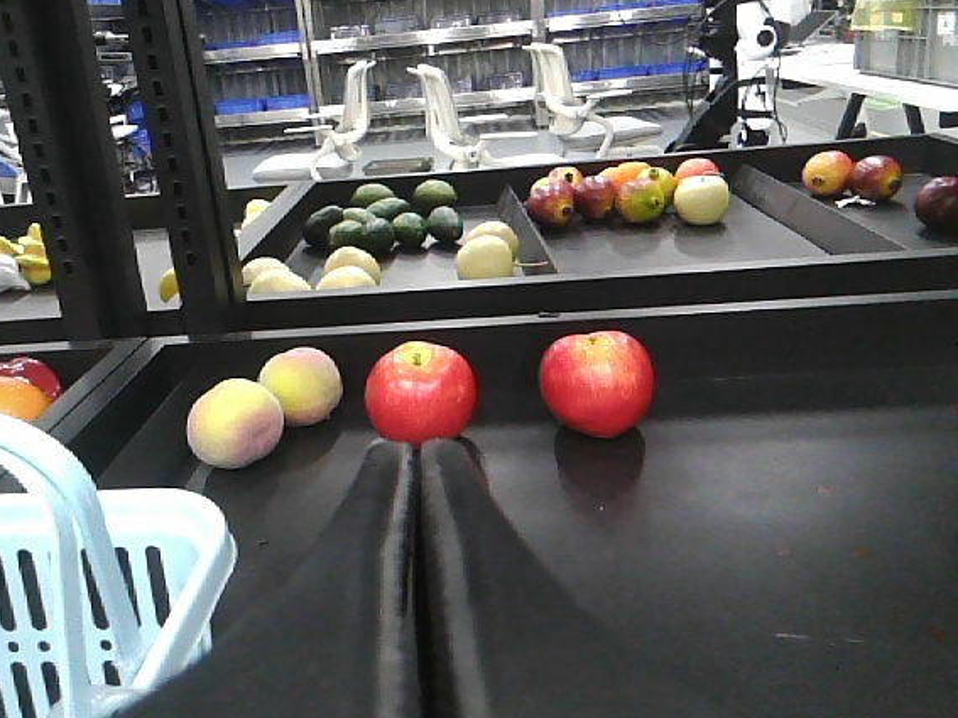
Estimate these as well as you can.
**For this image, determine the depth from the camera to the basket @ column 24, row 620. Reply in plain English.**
The depth is 16.8 in.

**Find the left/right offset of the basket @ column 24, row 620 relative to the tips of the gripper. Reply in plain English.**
7.6 in left to line up with the basket @ column 24, row 620.

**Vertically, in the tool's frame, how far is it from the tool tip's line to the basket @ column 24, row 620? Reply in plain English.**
Should be 9.3 in down.

